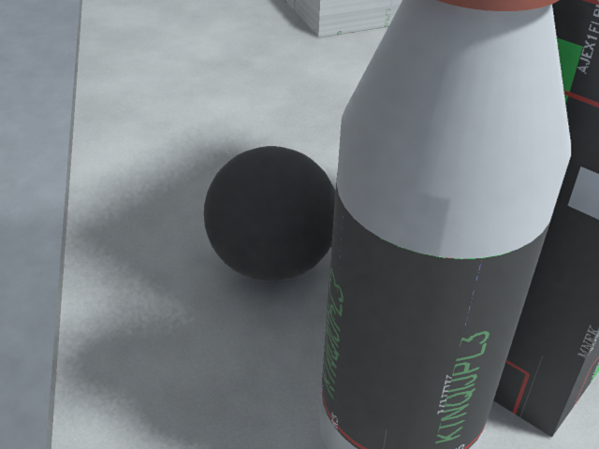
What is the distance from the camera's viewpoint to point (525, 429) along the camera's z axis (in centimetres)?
22.2

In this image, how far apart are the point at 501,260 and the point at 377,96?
42 millimetres

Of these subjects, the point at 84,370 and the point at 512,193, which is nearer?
the point at 512,193

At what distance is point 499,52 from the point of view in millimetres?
128

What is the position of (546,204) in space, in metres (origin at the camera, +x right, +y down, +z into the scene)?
(0.049, -0.004, 0.146)

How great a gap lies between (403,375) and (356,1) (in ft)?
0.971

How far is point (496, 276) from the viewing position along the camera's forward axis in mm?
152

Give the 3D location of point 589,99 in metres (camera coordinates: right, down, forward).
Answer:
(0.063, -0.027, 0.160)

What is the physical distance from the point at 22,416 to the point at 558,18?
3.133ft

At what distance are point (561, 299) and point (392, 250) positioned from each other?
0.066 meters

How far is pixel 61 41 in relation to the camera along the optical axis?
5.889 ft

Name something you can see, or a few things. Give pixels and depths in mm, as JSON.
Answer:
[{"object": "ball", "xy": [270, 213], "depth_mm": 237}]

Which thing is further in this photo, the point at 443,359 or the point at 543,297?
the point at 543,297

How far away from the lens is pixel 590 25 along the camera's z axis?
0.152 metres

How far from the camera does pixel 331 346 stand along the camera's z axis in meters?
0.189

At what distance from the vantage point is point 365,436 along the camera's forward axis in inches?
7.59

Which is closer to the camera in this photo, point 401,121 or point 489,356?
point 401,121

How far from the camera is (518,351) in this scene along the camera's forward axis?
21.1 centimetres
